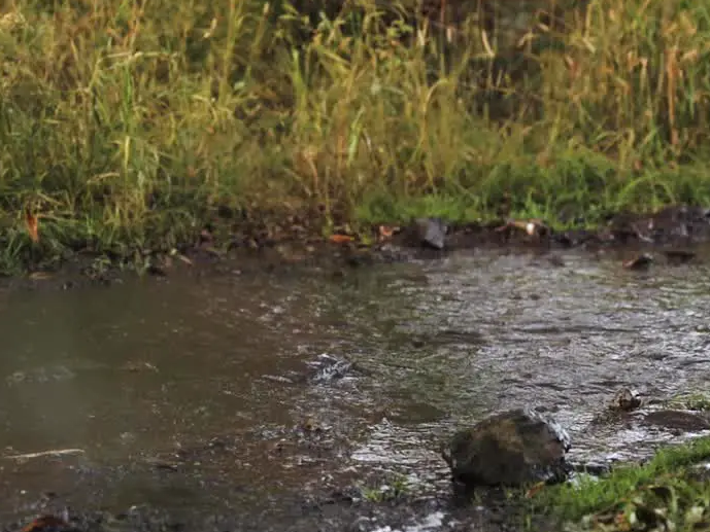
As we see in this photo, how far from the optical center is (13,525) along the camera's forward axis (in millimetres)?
3188

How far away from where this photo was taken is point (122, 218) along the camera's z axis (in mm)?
6084

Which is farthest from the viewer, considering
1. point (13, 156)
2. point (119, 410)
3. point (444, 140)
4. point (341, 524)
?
point (444, 140)

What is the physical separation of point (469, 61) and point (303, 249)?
3.24 m

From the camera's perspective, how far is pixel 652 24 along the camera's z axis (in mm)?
7704

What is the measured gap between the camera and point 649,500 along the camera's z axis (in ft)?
10.6

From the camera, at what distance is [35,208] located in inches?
236

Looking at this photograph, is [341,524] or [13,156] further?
[13,156]

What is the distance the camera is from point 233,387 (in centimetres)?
438

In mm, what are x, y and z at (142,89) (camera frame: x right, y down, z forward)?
(-886, -741, 6584)

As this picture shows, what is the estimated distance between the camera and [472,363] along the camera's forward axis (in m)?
4.71

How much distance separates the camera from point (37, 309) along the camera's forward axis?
17.6 ft

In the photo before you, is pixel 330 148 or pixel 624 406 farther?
pixel 330 148

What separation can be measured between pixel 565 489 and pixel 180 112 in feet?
12.0

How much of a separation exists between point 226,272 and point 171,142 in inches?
28.8

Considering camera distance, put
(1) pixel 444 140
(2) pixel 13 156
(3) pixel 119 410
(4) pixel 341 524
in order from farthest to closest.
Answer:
(1) pixel 444 140 > (2) pixel 13 156 > (3) pixel 119 410 > (4) pixel 341 524

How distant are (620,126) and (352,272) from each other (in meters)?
2.15

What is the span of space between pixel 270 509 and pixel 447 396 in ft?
3.54

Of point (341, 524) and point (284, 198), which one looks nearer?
point (341, 524)

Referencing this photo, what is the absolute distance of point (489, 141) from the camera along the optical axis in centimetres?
750

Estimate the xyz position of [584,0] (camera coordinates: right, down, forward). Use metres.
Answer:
(1.26, -1.46, 8.81)

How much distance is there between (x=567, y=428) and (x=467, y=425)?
248 millimetres

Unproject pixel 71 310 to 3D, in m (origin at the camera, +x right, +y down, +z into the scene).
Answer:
(-0.96, 0.15, 5.35)
